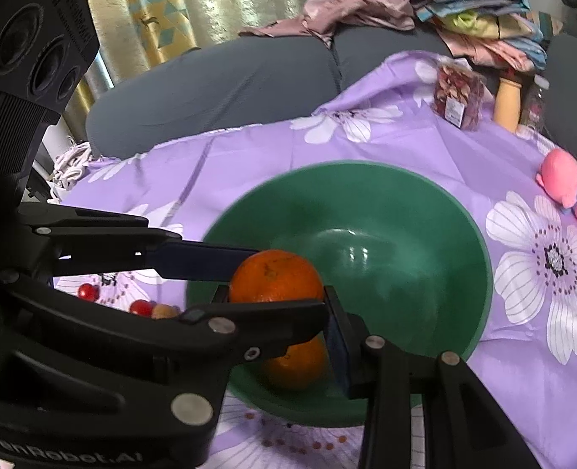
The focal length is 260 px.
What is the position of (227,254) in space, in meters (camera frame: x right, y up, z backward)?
(-0.029, -0.010, -0.121)

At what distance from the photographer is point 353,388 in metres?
0.065

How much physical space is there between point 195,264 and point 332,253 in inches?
6.25

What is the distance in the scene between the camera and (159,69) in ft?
1.729

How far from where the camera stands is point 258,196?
22.3 cm

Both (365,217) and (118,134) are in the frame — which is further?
(118,134)

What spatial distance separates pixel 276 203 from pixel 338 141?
198 mm

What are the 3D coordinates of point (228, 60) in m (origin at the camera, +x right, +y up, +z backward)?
(-0.133, 0.399, -0.486)

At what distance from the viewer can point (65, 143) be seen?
83.1cm

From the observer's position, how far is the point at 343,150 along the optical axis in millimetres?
353

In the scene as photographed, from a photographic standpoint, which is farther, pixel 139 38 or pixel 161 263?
pixel 139 38

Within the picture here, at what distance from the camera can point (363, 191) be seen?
0.228 meters

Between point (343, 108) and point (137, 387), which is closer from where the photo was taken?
point (137, 387)

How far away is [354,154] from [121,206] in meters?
0.382

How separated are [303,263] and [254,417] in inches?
4.52

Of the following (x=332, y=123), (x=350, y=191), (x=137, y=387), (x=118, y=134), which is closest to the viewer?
(x=137, y=387)

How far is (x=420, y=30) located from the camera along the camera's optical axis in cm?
39.1

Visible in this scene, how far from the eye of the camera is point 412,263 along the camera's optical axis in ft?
0.695

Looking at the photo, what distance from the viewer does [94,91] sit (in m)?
0.759

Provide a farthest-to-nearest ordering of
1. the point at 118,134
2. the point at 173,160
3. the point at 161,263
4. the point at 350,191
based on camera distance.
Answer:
the point at 118,134 > the point at 173,160 > the point at 350,191 > the point at 161,263

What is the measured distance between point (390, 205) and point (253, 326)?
0.610ft

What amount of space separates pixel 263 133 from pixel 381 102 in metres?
0.260

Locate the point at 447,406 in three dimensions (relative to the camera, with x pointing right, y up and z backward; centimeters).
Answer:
(4.2, -4.5, -4.7)
